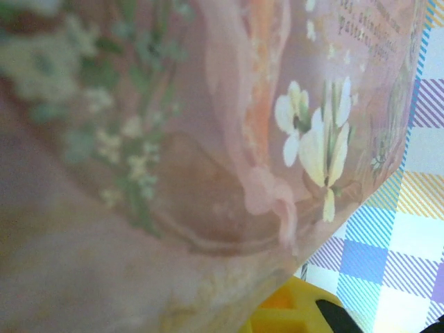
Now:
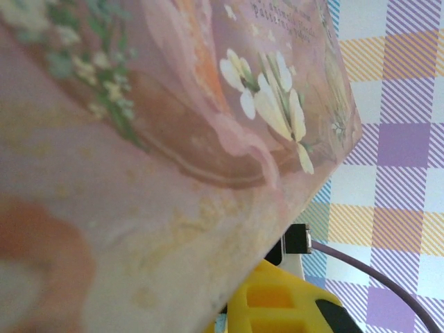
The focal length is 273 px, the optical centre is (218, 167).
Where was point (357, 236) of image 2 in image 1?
[433, 209]
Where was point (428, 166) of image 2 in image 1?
out of view
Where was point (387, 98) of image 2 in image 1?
out of view
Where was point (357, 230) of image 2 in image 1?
[434, 202]
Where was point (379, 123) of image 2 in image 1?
out of view
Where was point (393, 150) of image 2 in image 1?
out of view
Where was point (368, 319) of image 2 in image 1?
[434, 296]
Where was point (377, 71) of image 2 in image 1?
out of view
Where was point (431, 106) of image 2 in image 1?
out of view
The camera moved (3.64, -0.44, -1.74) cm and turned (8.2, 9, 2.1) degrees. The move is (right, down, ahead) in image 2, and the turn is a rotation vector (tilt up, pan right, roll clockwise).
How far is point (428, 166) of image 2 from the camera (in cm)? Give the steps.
In image 1: out of view, so can't triangulate
Depth by eye ≈ 53.7 cm
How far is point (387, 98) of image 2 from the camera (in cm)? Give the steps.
In image 1: out of view, so can't triangulate
Depth by eye ≈ 55.6 cm
